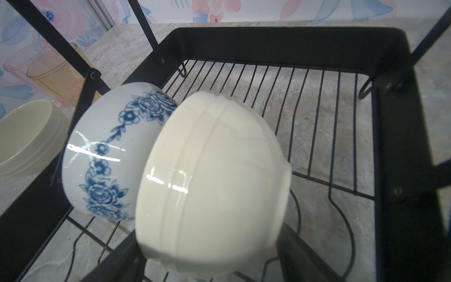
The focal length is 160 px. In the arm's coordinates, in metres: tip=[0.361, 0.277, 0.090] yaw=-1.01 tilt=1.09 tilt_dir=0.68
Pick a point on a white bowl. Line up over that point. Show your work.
White bowl: pixel (212, 176)
Spot straight below the gripper: (211, 231)
Gap right in the picture ≈ 0.010 m
Gap up in the picture ≈ 0.014 m
Picture right, in the arm's axes = (cos(yaw), sin(yaw)) = (cos(-1.01), sin(-1.01)) = (0.532, -0.847)
Picture up, in the arm's axes = (-sin(yaw), cos(yaw)) = (0.847, 0.532)
Move = gap right × picture right + gap up × picture up = 0.010 × (0.532, -0.847) + 0.014 × (0.847, 0.532) = (0.017, -0.001) m
Goal = tip + move = (0.361, 0.277) + (0.017, -0.001) = (0.378, 0.276) m
Distance to move = √(0.017² + (-0.001)²) = 0.017 m
Lined up already (within 0.02 m)? 0.017 < 0.02, so yes
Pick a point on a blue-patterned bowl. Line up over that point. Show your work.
Blue-patterned bowl: pixel (104, 158)
Spot straight below the gripper: (211, 231)
Gap right in the picture ≈ -0.056 m
Gap up in the picture ≈ 0.033 m
Picture right, in the arm's axes = (cos(yaw), sin(yaw)) = (cos(-1.01), sin(-1.01)) = (0.532, -0.847)
Picture up, in the arm's axes = (-sin(yaw), cos(yaw)) = (0.847, 0.532)
Move = gap right × picture right + gap up × picture up = -0.056 × (0.532, -0.847) + 0.033 × (0.847, 0.532) = (-0.002, 0.065) m
Goal = tip + move = (0.361, 0.277) + (-0.002, 0.065) = (0.359, 0.342) m
Distance to move = √((-0.002)² + 0.065²) = 0.065 m
Lined up already (within 0.02 m)? 0.065 ≥ 0.02, so no
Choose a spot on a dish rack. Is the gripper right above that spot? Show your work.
Dish rack: pixel (390, 122)
Spot straight below the gripper: (211, 231)
Gap right in the picture ≈ 0.155 m
Gap up in the picture ≈ 0.079 m
Picture right, in the arm's axes = (cos(yaw), sin(yaw)) = (cos(-1.01), sin(-1.01)) = (0.532, -0.847)
Picture up, in the arm's axes = (-sin(yaw), cos(yaw)) = (0.847, 0.532)
Move = gap right × picture right + gap up × picture up = 0.155 × (0.532, -0.847) + 0.079 × (0.847, 0.532) = (0.149, -0.089) m
Goal = tip + move = (0.361, 0.277) + (0.149, -0.089) = (0.510, 0.188) m
Distance to move = √(0.149² + (-0.089)²) = 0.174 m
Lined up (within 0.02 m)? 0.174 ≥ 0.02, so no
